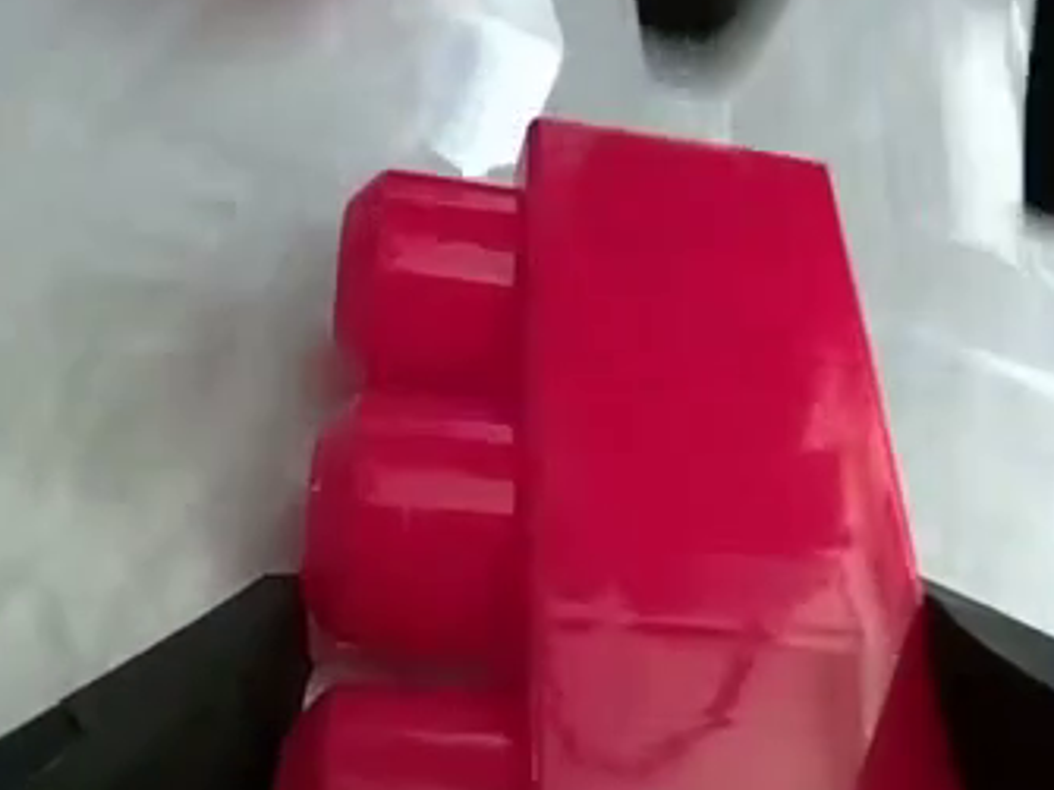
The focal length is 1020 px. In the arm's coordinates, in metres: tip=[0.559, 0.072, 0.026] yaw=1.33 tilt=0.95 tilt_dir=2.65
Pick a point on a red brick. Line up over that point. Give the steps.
Red brick: at (618, 580)
Going straight down, the gripper lands at: (587, 641)
Gap right in the image ~ -0.006 m (measured in the arm's xy plane; from this camera angle, the point appears right of the landing spot)
Gap up in the image ~ -0.002 m
Image right, in the arm's axes = (cos(yaw), sin(yaw)) = (cos(1.33), sin(1.33)) = (0.238, 0.971)
Image up, in the arm's axes = (-sin(yaw), cos(yaw)) = (-0.971, 0.238)
Move = gap right * image right + gap up * image up = -0.006 * (0.238, 0.971) + (-0.002) * (-0.971, 0.238) = (0.001, -0.006) m
Goal = tip + move = (0.559, 0.072) + (0.001, -0.006) = (0.560, 0.066) m
Distance to move = sqrt(0.001**2 + (-0.006)**2) = 0.006 m
Already lined up (within 0.02 m)? 0.006 < 0.02, so yes
